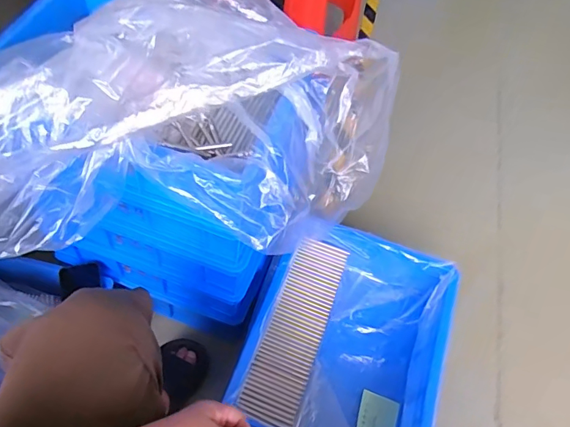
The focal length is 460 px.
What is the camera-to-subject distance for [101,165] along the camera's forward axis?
50.0 centimetres

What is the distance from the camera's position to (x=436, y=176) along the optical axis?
4.269 feet

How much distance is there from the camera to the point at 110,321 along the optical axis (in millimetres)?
442

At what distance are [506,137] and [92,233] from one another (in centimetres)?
111.8

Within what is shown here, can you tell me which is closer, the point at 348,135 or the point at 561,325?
the point at 348,135

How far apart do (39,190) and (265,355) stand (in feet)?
1.418

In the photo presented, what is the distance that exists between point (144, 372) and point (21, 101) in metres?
0.349

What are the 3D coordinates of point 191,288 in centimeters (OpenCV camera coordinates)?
(-17.2, 13.9, 82.3)

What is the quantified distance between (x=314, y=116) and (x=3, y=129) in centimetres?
38.1

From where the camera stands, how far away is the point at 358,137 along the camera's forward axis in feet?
1.975

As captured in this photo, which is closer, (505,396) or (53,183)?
(53,183)

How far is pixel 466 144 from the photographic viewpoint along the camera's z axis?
4.433 ft

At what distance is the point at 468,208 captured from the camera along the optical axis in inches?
48.40

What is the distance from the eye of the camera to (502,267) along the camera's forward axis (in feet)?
3.611

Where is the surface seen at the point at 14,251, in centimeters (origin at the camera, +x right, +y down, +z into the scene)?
(-31.5, 4.4, 50.7)

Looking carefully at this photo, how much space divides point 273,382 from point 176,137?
407 mm

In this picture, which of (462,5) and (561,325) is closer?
(561,325)

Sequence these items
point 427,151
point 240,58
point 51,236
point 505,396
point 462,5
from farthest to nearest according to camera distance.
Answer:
1. point 462,5
2. point 427,151
3. point 505,396
4. point 51,236
5. point 240,58

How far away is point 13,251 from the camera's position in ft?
1.661

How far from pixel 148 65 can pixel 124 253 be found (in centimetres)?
37.7

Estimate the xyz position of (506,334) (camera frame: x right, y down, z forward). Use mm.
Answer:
(462, 260, 1007)

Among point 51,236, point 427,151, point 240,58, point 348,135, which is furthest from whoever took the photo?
point 427,151

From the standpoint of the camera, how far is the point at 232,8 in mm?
605
